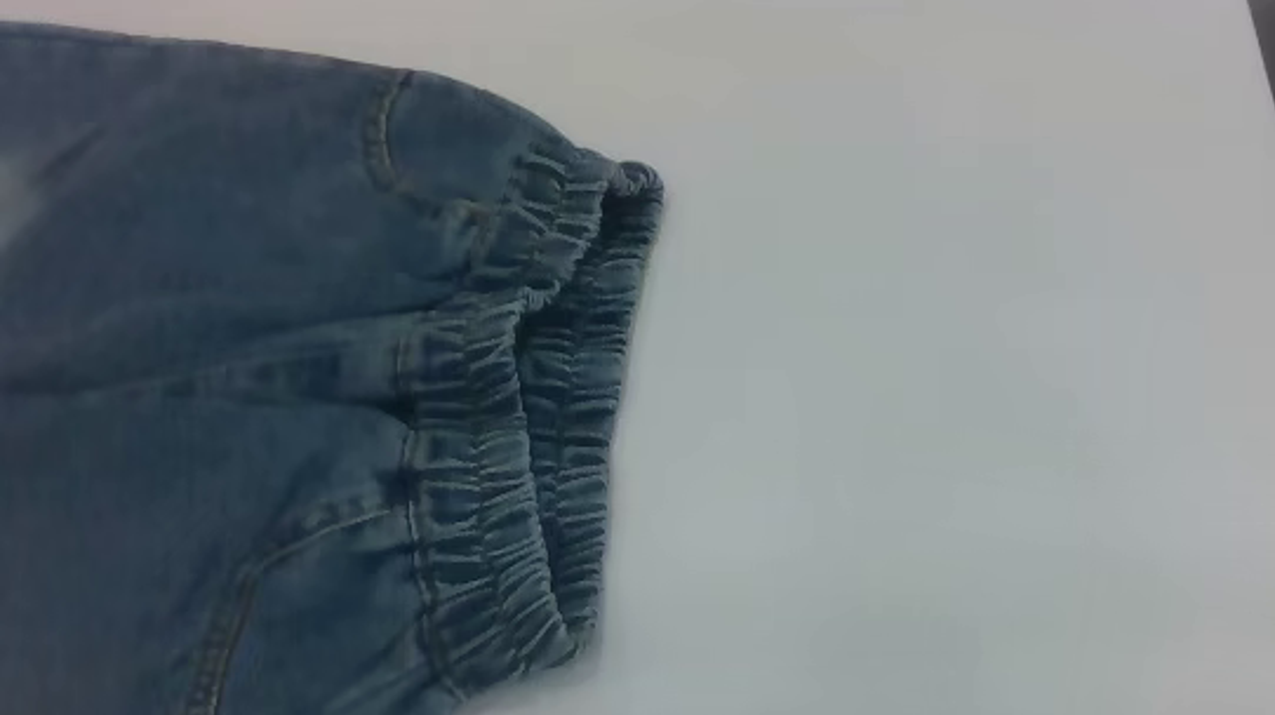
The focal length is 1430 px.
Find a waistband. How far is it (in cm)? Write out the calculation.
Position in the image: (530, 422)
Edges: (413, 400), (611, 431)
Size in pixels = sqrt((611 - 413)**2 + (431 - 400)**2) = 200 px
Actual size ~ 7.2 cm
Distance = focal length * actual size / size in pixels = 1430 * 7.2 / 200 = 51.5 cm
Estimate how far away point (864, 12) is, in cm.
60.6
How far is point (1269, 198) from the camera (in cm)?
53.5
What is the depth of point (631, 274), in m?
0.533
